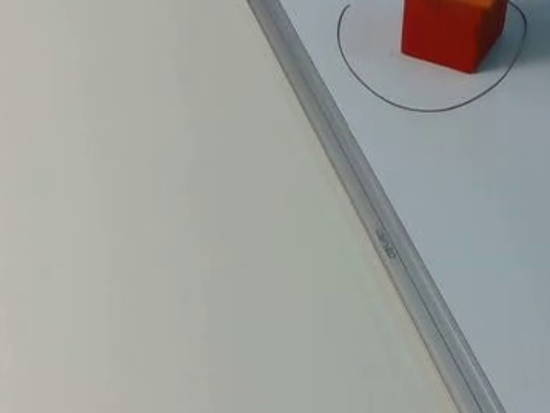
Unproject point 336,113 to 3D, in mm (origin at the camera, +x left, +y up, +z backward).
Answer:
(-38, 57, -579)

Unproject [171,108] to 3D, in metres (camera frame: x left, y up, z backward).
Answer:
(0.064, 0.061, -0.595)

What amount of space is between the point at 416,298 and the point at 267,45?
23.1cm

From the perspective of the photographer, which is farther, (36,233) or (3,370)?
(36,233)

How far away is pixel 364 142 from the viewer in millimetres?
560

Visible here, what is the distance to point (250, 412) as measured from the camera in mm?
440

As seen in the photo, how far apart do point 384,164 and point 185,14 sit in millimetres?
202

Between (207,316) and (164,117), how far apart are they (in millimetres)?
158

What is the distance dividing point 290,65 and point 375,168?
0.356 ft

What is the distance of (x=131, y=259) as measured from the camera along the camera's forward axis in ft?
1.672

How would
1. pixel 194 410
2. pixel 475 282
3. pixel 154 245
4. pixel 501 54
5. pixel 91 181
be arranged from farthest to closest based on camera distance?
pixel 501 54, pixel 91 181, pixel 154 245, pixel 475 282, pixel 194 410

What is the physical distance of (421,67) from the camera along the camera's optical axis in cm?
60.3

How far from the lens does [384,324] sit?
1.547ft

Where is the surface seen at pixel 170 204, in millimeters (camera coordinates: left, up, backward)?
(59, 1, -538)

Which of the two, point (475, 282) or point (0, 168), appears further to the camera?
point (0, 168)

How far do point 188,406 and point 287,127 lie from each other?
0.659ft

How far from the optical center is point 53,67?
62.8 cm

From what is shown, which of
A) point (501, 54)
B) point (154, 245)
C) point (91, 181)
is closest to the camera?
point (154, 245)

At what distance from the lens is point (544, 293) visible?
0.476m

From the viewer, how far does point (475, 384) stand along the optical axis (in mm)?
443

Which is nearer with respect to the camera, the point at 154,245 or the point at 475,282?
the point at 475,282

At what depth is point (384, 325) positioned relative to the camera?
471 millimetres

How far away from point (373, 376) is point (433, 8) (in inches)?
9.42
